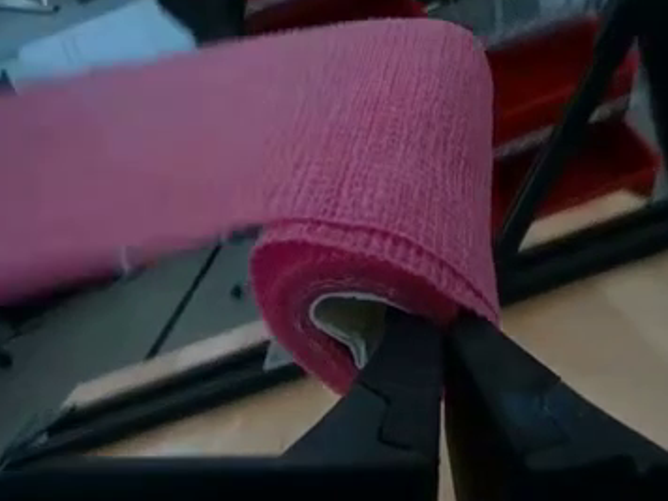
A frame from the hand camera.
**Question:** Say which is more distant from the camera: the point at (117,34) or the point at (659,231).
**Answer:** point at (117,34)

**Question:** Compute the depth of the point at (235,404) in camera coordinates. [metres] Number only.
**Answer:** 0.61

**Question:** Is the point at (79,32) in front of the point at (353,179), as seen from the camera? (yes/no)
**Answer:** no

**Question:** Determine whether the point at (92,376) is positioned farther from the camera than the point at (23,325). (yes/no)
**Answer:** no

